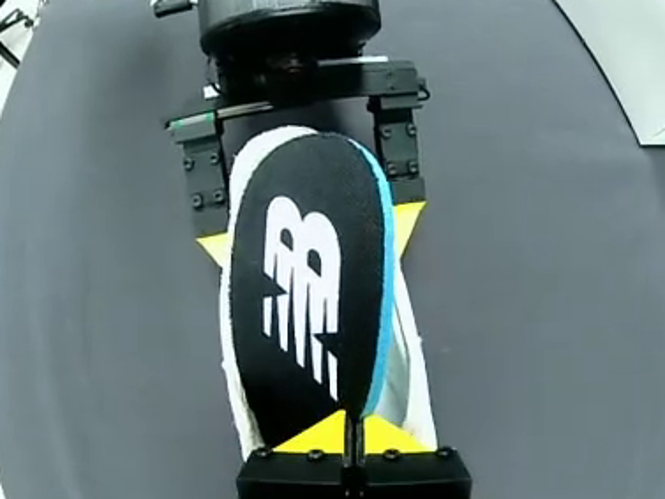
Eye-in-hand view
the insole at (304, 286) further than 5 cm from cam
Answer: Yes.
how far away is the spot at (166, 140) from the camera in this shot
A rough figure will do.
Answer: I'd estimate 10 in.
